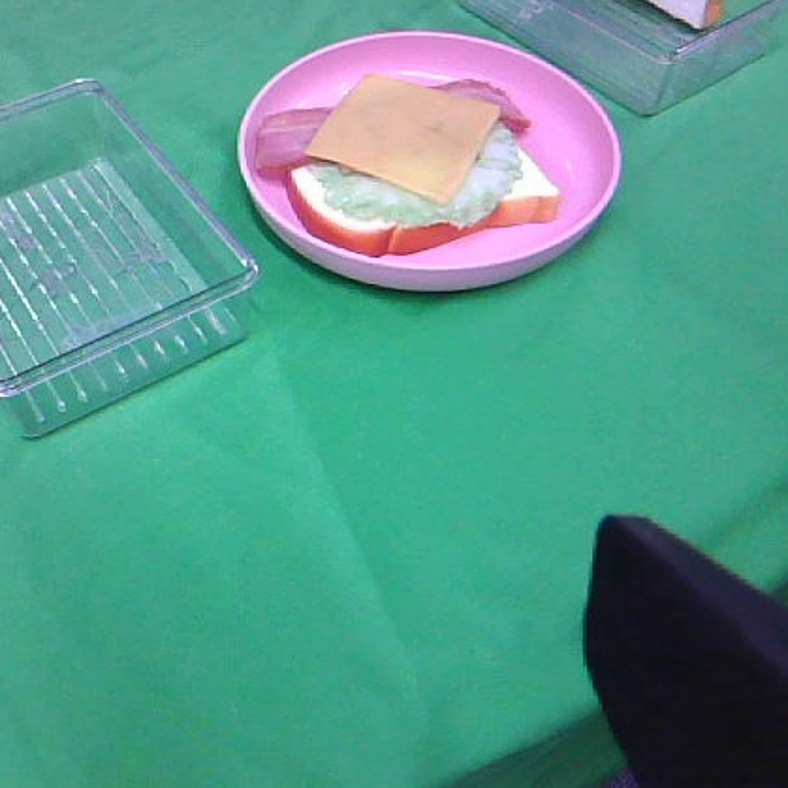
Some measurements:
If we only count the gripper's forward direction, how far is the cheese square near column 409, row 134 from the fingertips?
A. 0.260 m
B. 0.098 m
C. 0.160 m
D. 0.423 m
D
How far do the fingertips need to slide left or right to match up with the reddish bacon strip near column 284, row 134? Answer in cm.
right by 1.0 cm
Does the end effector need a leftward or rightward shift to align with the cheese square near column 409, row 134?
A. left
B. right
B
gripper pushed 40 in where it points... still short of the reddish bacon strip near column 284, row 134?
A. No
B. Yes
A
